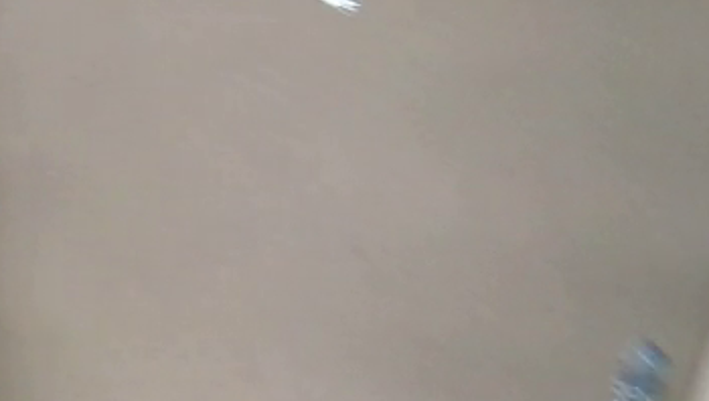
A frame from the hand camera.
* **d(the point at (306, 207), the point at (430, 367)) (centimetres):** 6.6
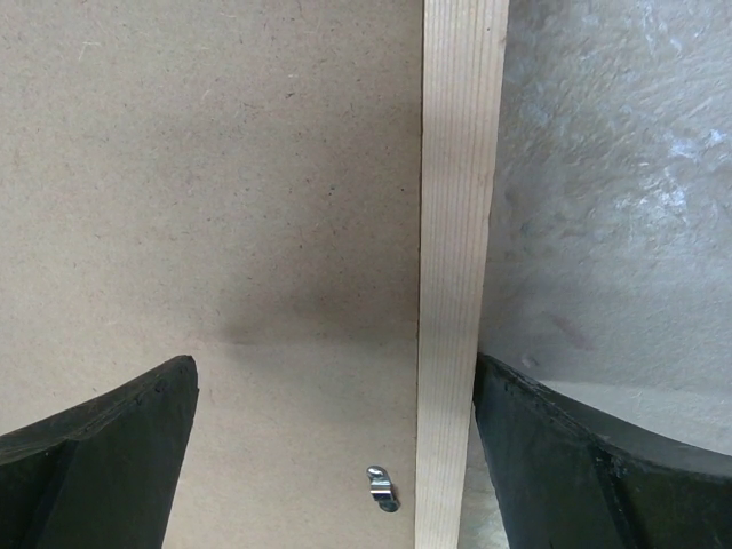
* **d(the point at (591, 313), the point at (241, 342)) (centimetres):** 10.8
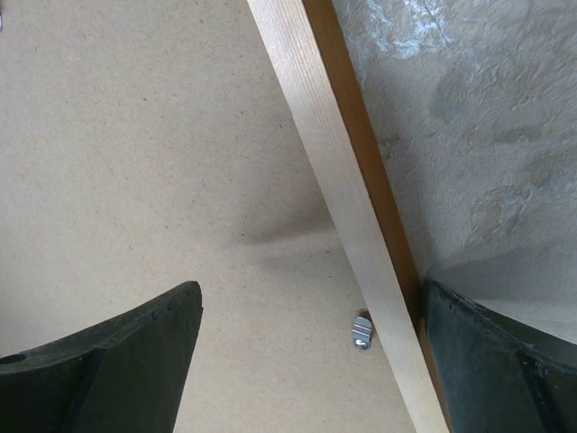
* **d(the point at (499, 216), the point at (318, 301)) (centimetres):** 8.2
